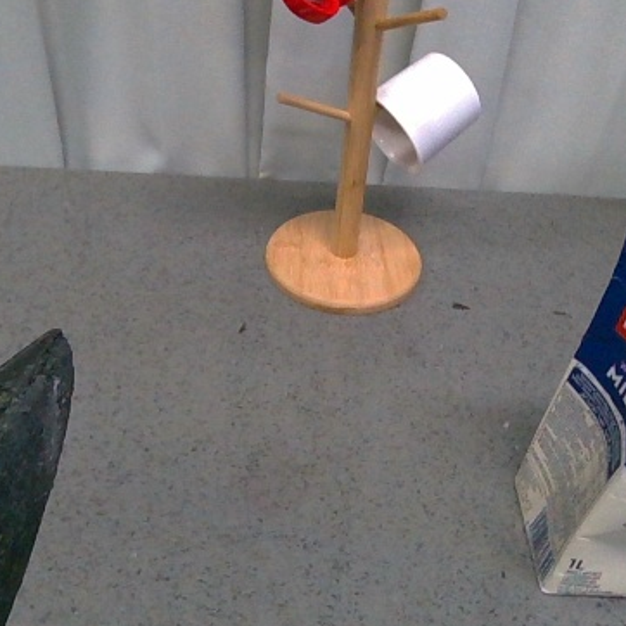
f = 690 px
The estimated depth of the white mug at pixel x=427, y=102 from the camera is 49 centimeters.
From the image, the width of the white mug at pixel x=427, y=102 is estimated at 8 centimeters.
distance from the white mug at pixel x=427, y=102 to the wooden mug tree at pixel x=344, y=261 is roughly 15 centimeters
